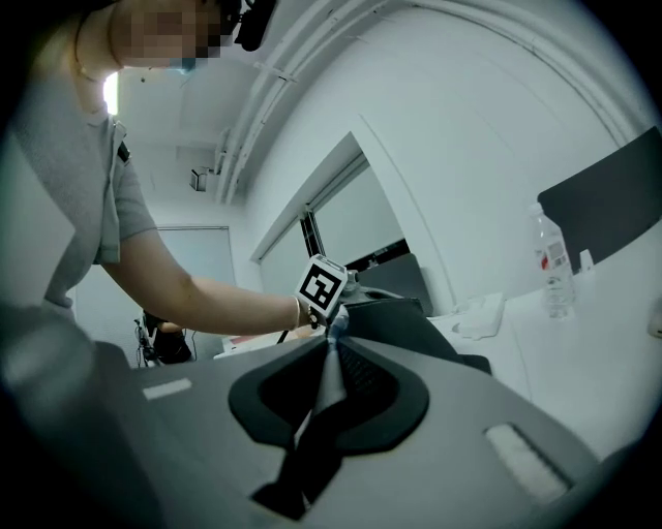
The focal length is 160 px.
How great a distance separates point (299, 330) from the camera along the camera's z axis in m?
0.840

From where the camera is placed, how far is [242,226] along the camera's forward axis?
223.4cm

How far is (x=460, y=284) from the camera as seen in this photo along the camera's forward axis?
18.59 inches

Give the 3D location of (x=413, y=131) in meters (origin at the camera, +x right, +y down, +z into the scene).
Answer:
(0.346, -0.568, 0.522)

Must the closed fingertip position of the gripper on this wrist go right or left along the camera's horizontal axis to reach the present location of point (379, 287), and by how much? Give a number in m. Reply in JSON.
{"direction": "right", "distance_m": 0.194}

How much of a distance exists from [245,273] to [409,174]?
2267mm

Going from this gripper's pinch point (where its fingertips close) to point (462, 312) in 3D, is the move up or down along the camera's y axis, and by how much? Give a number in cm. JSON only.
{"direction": "down", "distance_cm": 11.5}

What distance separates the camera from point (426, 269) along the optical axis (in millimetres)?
547

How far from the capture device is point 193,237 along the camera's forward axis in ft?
5.690

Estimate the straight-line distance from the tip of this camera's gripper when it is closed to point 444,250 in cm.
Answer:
58.5

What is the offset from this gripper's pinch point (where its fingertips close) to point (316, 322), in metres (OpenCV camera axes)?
(-0.025, 0.057, 0.157)

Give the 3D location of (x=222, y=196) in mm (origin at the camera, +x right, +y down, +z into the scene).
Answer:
(-1739, -1006, 2028)

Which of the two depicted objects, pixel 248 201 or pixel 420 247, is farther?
pixel 248 201

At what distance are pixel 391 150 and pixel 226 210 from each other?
2.520 metres

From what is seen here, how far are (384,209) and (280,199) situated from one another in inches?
37.91

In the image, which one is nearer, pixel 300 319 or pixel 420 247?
pixel 300 319

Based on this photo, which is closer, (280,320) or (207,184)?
(280,320)

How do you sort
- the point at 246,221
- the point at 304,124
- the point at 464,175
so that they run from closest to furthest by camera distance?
the point at 464,175
the point at 304,124
the point at 246,221

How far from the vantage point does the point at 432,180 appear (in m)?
0.508

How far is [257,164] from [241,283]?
172.2cm

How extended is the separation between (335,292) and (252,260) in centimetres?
234.4

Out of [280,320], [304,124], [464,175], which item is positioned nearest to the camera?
[280,320]

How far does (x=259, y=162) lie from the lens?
184.1cm

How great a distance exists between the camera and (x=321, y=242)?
1.267 metres

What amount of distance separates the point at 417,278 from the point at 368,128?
0.780 m

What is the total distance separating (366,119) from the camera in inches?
26.09

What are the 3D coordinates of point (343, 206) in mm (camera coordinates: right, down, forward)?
(68, -391, 1068)
